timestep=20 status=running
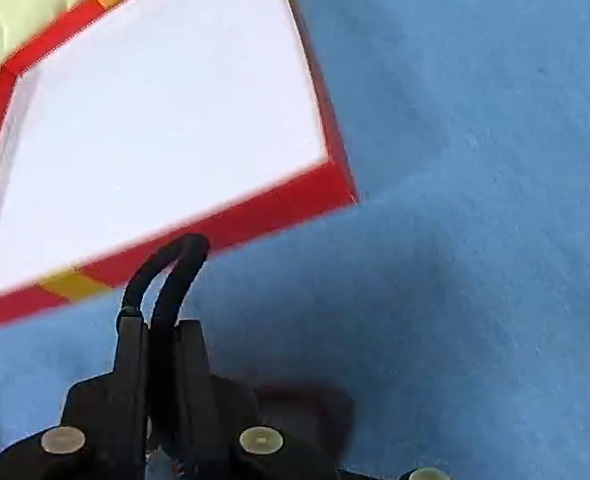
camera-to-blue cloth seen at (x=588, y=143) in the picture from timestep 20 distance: 20.0 centimetres
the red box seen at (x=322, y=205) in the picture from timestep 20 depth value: 22.7 centimetres
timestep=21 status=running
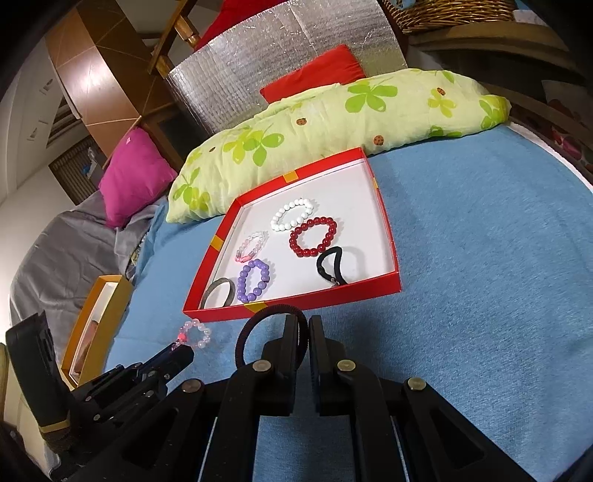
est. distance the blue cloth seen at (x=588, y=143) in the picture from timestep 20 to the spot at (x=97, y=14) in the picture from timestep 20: 37.9 centimetres
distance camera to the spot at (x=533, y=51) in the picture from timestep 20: 23.5 centimetres
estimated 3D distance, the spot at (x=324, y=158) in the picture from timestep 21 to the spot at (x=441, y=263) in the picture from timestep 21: 27.2 centimetres
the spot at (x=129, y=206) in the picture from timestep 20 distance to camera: 28.0 centimetres
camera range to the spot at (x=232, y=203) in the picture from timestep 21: 43.6 centimetres
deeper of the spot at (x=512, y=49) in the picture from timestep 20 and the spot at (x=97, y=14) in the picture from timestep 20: The spot at (x=97, y=14) in the picture from timestep 20
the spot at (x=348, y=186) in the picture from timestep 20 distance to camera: 22.0 centimetres
